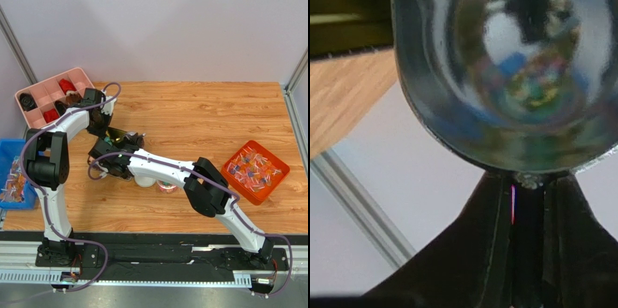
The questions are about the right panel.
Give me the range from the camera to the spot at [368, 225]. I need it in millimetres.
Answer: 902 millimetres
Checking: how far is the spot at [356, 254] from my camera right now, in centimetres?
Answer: 90.0 centimetres
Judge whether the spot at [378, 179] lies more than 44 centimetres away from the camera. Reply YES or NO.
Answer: YES
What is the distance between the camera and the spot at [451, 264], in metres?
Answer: 0.080 metres
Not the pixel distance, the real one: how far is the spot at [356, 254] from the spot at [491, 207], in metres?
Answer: 0.821 metres
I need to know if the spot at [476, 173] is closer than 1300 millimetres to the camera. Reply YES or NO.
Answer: YES
